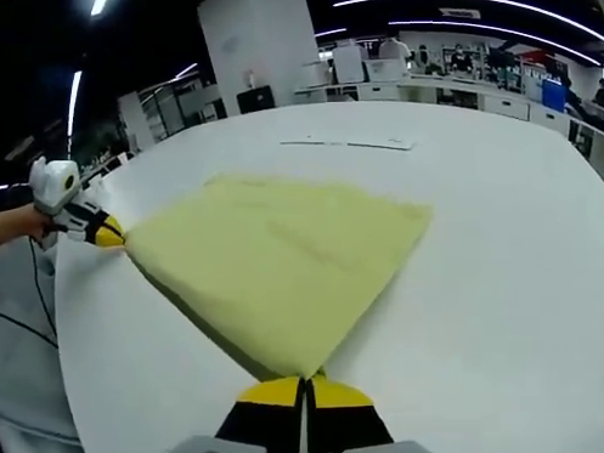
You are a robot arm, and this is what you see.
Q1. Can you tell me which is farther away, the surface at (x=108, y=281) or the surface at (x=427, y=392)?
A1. The surface at (x=108, y=281)

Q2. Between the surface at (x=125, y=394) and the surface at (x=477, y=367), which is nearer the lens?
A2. The surface at (x=477, y=367)

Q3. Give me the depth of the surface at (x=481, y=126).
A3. About 52.1 cm

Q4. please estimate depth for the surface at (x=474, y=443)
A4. About 7.2 cm

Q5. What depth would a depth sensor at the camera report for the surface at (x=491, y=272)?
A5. About 16.3 cm

